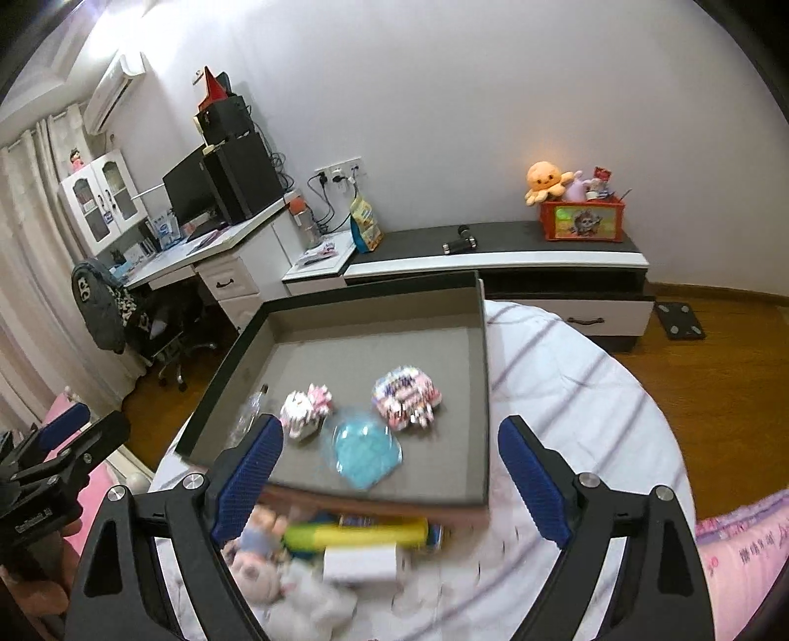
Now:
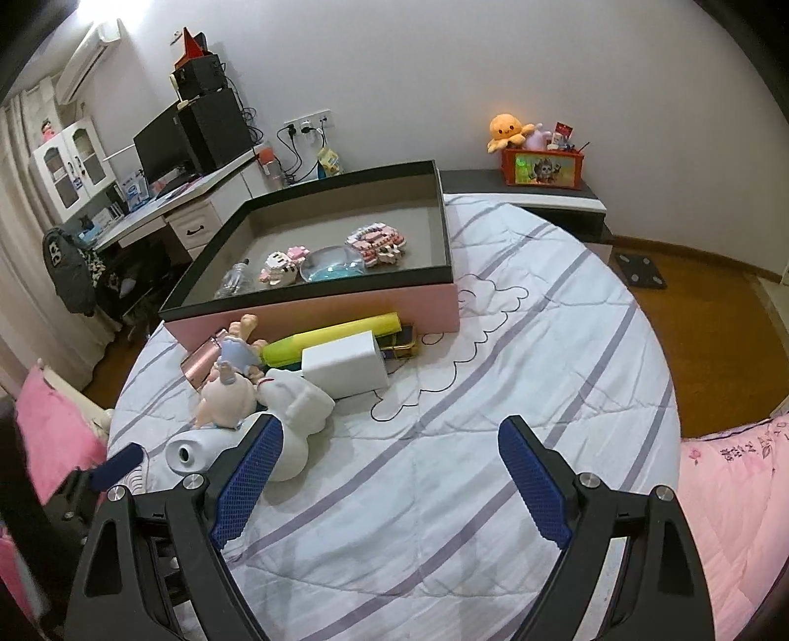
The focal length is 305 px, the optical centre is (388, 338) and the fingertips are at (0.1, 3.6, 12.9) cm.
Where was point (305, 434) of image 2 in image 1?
[329, 628]
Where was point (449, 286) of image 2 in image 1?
[483, 509]
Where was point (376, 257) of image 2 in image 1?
[407, 420]
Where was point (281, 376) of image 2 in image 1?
[304, 583]
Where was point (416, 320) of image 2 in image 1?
[444, 522]
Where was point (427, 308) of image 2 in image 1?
[456, 519]
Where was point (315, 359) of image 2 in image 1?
[337, 566]
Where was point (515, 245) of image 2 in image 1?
[565, 399]
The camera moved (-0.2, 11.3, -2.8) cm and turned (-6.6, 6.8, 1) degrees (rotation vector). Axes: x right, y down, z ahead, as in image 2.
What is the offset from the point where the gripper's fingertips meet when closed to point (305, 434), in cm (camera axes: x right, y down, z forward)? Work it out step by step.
Same point in image 1: (329, 628)
Lens distortion: too large to triangulate
Estimated depth ≈ 17.0 cm
Right of the camera ≈ -4.9 cm
Down from the camera ≈ 5.7 cm
Offset = (right, down, depth) - fingertips = (-4.9, 5.7, 17.0) - (0.1, 3.6, 12.9) = (-5.0, 2.1, 4.1) cm
Between the fingers? no
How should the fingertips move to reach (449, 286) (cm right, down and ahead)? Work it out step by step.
Same point in image 1: (483, 509)
Lens distortion: too large to triangulate
Estimated depth ≈ 19.2 cm
Right of the camera = (x - centre x) * depth / focal length = (449 - 388) * 19.2 / 305 = 3.8 cm
Down from the camera = (y - centre y) * depth / focal length = (286 - 338) * 19.2 / 305 = -3.3 cm
Offset = (right, down, depth) - fingertips = (3.8, -3.3, 19.2) - (0.1, 3.6, 12.9) = (3.7, -6.9, 6.3) cm
Between the fingers? no
